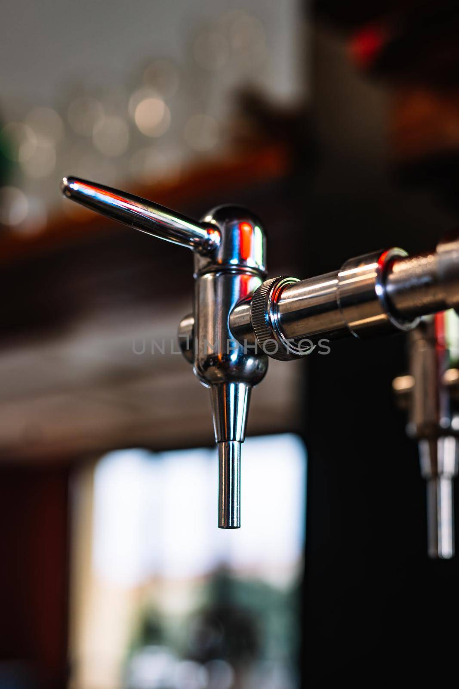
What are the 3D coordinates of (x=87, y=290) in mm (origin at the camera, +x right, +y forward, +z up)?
(-275, 1510, 104)

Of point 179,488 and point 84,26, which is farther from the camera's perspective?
point 179,488

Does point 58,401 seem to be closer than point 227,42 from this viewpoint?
No

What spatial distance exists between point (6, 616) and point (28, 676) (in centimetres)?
87

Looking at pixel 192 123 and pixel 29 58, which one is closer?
pixel 192 123

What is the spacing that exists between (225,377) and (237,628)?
4.33 m

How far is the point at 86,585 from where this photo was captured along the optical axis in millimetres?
4809

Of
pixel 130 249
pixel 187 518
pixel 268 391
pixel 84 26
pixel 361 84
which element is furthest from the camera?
pixel 187 518

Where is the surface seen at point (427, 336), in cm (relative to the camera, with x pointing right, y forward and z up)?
(11, 43, 0)

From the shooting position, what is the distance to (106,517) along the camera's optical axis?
481cm

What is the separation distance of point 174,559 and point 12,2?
11.4ft

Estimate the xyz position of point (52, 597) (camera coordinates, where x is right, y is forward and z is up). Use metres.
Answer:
(-1.08, 4.79, -1.54)

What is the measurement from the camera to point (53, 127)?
1.51 metres

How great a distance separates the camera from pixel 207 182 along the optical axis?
42.5 inches

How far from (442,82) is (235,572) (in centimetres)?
408

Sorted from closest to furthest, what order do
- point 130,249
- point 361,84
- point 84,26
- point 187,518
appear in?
1. point 361,84
2. point 130,249
3. point 84,26
4. point 187,518

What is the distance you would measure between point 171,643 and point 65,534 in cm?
94

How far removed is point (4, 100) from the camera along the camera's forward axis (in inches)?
68.7

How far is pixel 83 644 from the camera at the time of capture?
475 cm

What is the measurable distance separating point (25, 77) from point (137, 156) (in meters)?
0.66

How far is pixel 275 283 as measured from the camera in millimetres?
308

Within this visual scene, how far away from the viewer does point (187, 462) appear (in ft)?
14.8

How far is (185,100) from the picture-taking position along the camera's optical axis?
1.37 m
